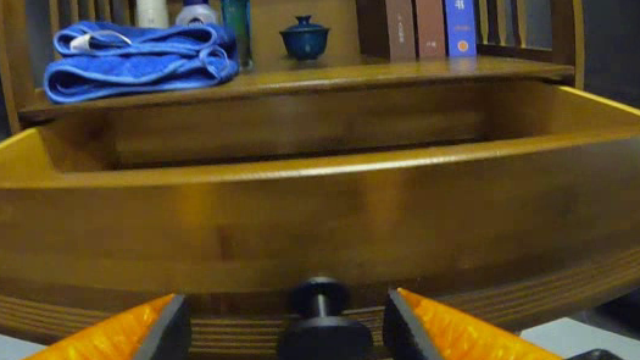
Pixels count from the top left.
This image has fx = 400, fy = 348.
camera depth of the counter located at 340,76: 32.7cm
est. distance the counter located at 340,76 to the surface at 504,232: 21.7cm
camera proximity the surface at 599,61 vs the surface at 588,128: the surface at 588,128
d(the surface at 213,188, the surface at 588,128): 29.7cm
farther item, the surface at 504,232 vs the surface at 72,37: the surface at 72,37
